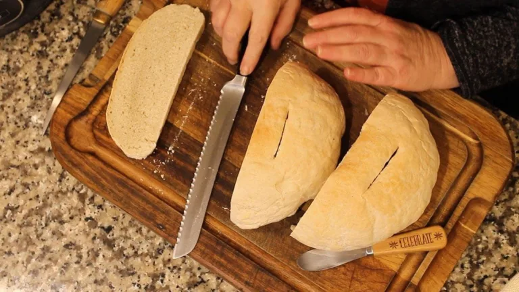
For the sliced bread half, the width is 2.8 inches.
For the wooden knife handle located at <413, 242>, the width is 0.9 inches.
In real life, the sliced bread half is about 7.0 inches long.
The camera's distance to the sliced bread half comes out to 31.0 inches.
